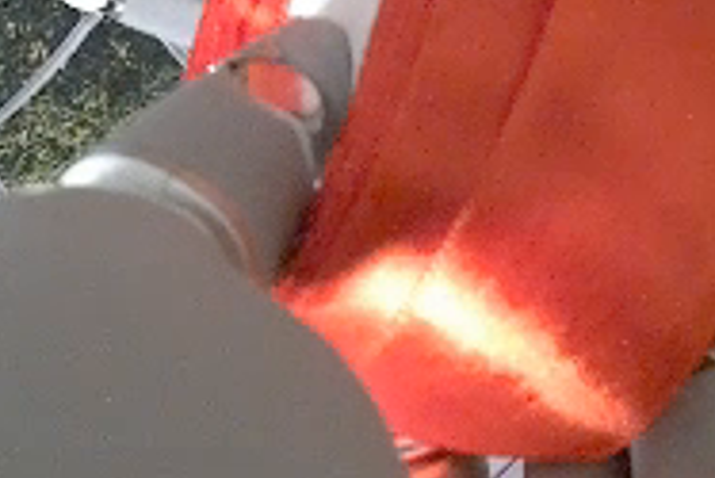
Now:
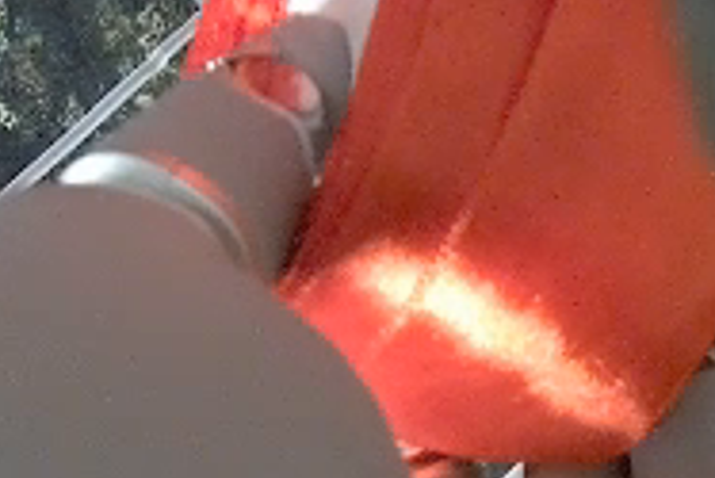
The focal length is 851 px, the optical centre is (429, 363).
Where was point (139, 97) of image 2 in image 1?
hidden
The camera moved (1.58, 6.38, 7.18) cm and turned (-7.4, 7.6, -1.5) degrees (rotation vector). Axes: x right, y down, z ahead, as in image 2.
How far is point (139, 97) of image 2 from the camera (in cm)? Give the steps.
In image 1: hidden, so can't triangulate
Depth ≈ 54.1 cm
